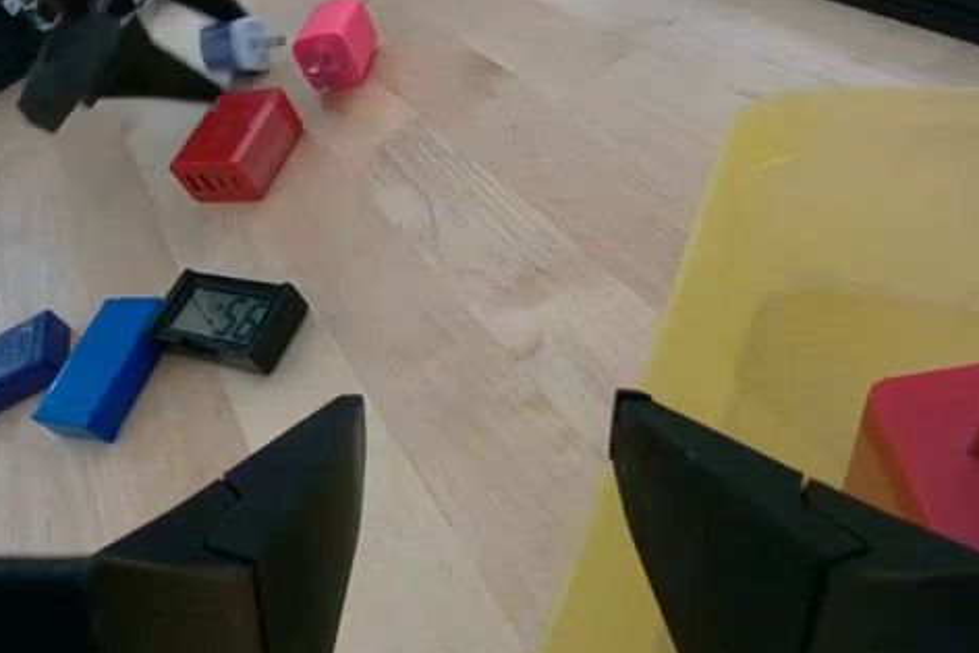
<question>quick check: gripper to the left of the pink block at pixel <339, 34>? True or false?</question>
<answer>False.</answer>
<question>Which way, left or right, should the yellow tray at pixel <882, 264> be dragged across the image to reach the red block at pixel <237, 148>?</question>
<answer>Left.</answer>
<question>To get the pink block at pixel <339, 34> over to the dark blue block at pixel <7, 367>, would it have to go right or left in the image?</question>
<answer>Left.</answer>
<question>The red block at pixel <237, 148> is the goal: which vertical direction on screen gets the yellow tray at pixel <882, 264> there?</question>
<answer>Up.</answer>
<question>compared to the yellow tray at pixel <882, 264>, is the pink block at pixel <339, 34> closer to or farther from the camera?</question>
<answer>Farther.</answer>
<question>Should the gripper be moved down or up in the picture so that it moves away from the pink block at pixel <339, 34>?</question>
<answer>Down.</answer>
<question>Would the gripper fingertips undershoot the dark blue block at pixel <7, 367> given a forward move of 10 cm? True or false?</question>
<answer>True.</answer>
